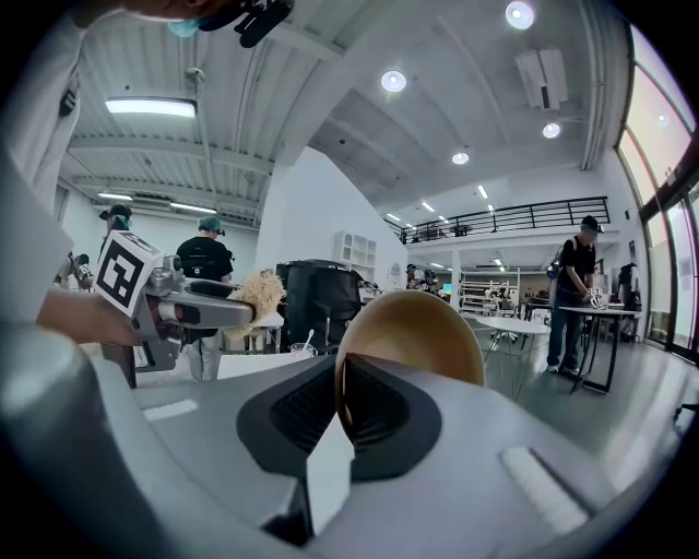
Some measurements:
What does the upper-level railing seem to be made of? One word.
Metal
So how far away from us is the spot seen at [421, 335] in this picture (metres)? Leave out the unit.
0.13
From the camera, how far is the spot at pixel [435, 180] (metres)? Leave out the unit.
5.80
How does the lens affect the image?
Strong fisheye distortion, dark corners
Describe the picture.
A gripper holds a round tan container in a large bright room, with another gripper holding a rough tan object at left and people standing at tables in the background.
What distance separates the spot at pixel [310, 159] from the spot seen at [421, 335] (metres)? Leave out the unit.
3.91
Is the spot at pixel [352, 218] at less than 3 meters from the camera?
nope
